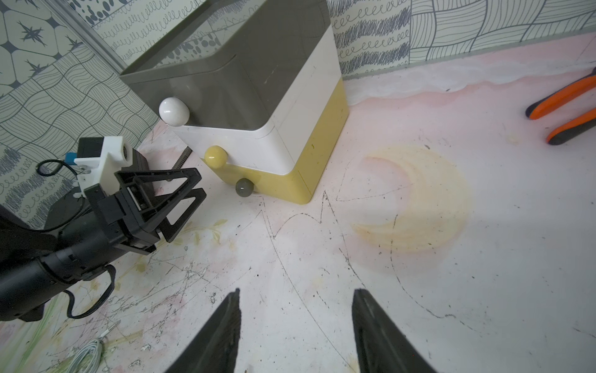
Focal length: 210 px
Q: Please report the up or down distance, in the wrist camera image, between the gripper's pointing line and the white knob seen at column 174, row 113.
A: Offset is 5.0 cm up.
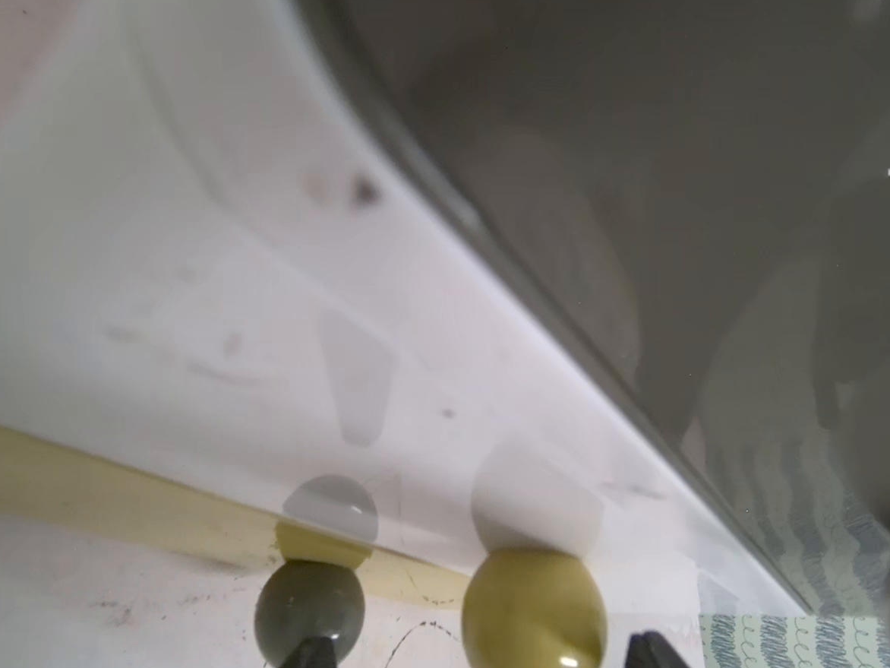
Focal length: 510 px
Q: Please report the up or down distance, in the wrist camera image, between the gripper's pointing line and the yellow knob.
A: Offset is 0.9 cm up.
